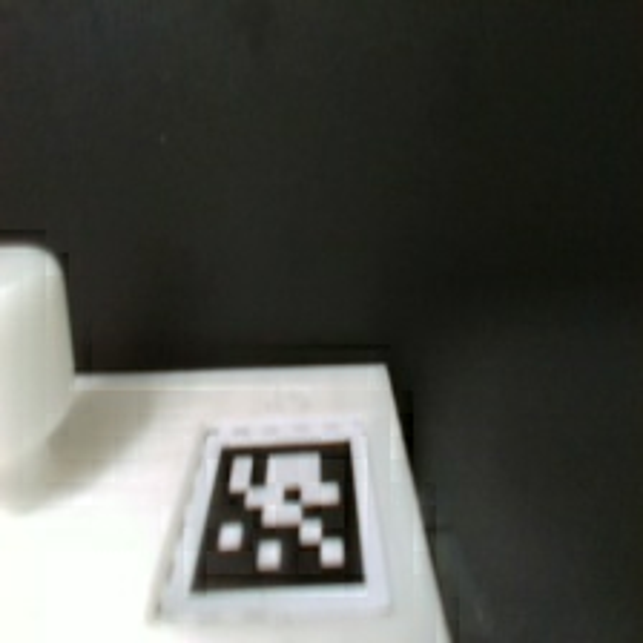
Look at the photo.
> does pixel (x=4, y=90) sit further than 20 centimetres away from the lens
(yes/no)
No.
